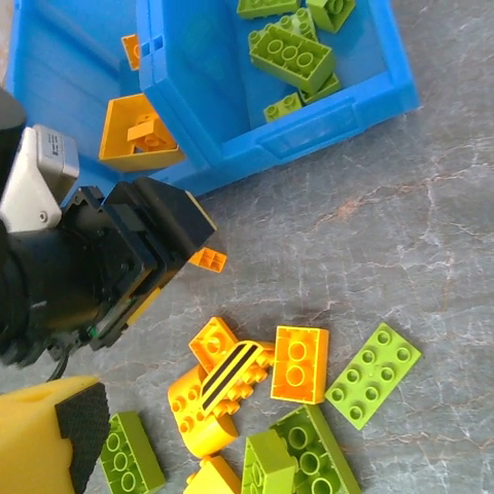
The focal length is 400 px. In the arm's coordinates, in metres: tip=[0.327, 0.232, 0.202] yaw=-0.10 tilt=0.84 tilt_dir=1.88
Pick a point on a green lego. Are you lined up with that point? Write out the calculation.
Green lego: pixel (387, 357)
Spot straight below the gripper: (426, 377)
Offset right in the picture ≈ -0.021 m
Offset up in the picture ≈ 0.013 m
Picture right, in the arm's axes = (cos(yaw), sin(yaw)) = (cos(-0.10), sin(-0.10)) = (0.995, -0.100)
Picture up, in the arm's axes = (-sin(yaw), cos(yaw)) = (0.100, 0.995)
Move = offset right × picture right + offset up × picture up = -0.021 × (0.995, -0.100) + 0.013 × (0.100, 0.995) = (-0.020, 0.015) m
Goal = tip + move = (0.327, 0.232) + (-0.020, 0.015) = (0.307, 0.247) m
Distance to move = √((-0.020)² + 0.015²) = 0.025 m
Lined up (within 0.02 m)? 0.025 ≥ 0.02, so no
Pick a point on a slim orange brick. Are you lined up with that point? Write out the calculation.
Slim orange brick: pixel (303, 347)
Spot straight below the gripper: (426, 377)
Offset right in the picture ≈ -0.077 m
Offset up in the picture ≈ 0.020 m
Picture right, in the arm's axes = (cos(yaw), sin(yaw)) = (cos(-0.10), sin(-0.10)) = (0.995, -0.100)
Picture up, in the arm's axes = (-sin(yaw), cos(yaw)) = (0.100, 0.995)
Move = offset right × picture right + offset up × picture up = -0.077 × (0.995, -0.100) + 0.020 × (0.100, 0.995) = (-0.075, 0.028) m
Goal = tip + move = (0.327, 0.232) + (-0.075, 0.028) = (0.252, 0.260) m
Distance to move = √((-0.075)² + 0.028²) = 0.080 m
Lined up (within 0.02 m)? 0.080 ≥ 0.02, so no
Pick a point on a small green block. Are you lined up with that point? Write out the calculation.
Small green block: pixel (271, 468)
Spot straight below the gripper: (426, 377)
Offset right in the picture ≈ -0.082 m
Offset up in the picture ≈ -0.048 m
Picture right, in the arm's axes = (cos(yaw), sin(yaw)) = (cos(-0.10), sin(-0.10)) = (0.995, -0.100)
Picture up, in the arm's axes = (-sin(yaw), cos(yaw)) = (0.100, 0.995)
Move = offset right × picture right + offset up × picture up = -0.082 × (0.995, -0.100) + (-0.048) × (0.100, 0.995) = (-0.086, -0.040) m
Goal = tip + move = (0.327, 0.232) + (-0.086, -0.040) = (0.241, 0.192) m
Distance to move = √((-0.086)² + (-0.040)²) = 0.095 m
Lined up (within 0.02 m)? 0.095 ≥ 0.02, so no
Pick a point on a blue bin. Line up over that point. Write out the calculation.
Blue bin: pixel (197, 76)
Spot straight below the gripper: (426, 377)
Offset right in the picture ≈ -0.131 m
Offset up in the picture ≈ 0.209 m
Picture right, in the arm's axes = (cos(yaw), sin(yaw)) = (cos(-0.10), sin(-0.10)) = (0.995, -0.100)
Picture up, in the arm's axes = (-sin(yaw), cos(yaw)) = (0.100, 0.995)
Move = offset right × picture right + offset up × picture up = -0.131 × (0.995, -0.100) + 0.209 × (0.100, 0.995) = (-0.109, 0.221) m
Goal = tip + move = (0.327, 0.232) + (-0.109, 0.221) = (0.218, 0.453) m
Distance to move = √((-0.109)² + 0.221²) = 0.246 m
Lined up already (within 0.02 m)? 0.246 ≥ 0.02, so no
